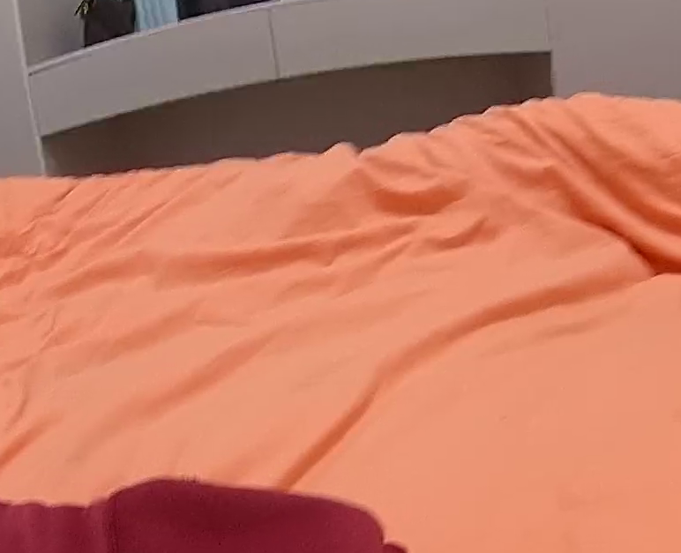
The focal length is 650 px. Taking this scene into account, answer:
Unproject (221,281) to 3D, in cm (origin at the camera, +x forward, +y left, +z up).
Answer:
(69.6, 12.7, -0.4)

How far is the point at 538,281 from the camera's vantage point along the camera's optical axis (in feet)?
1.811

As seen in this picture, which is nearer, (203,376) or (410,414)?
(410,414)

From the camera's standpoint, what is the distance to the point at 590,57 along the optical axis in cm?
152.5

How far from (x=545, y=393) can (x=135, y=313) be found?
1.430ft

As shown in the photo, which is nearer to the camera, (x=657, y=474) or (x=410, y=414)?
(x=657, y=474)

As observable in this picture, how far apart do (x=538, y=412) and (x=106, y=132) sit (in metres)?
1.766

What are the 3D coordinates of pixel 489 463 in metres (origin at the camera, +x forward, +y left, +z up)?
(0.321, -0.077, -0.095)

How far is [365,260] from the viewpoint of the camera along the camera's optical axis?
2.202ft

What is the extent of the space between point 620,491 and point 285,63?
59.46 inches

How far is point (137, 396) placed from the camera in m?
0.453

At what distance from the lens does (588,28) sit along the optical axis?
1.504 metres

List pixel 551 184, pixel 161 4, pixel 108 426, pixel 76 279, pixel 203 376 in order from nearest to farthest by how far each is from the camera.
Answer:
pixel 108 426, pixel 203 376, pixel 551 184, pixel 76 279, pixel 161 4

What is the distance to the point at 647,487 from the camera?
0.275m

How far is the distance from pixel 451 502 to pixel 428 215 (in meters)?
0.458

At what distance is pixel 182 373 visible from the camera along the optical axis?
47.5 cm

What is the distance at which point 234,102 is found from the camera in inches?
71.08
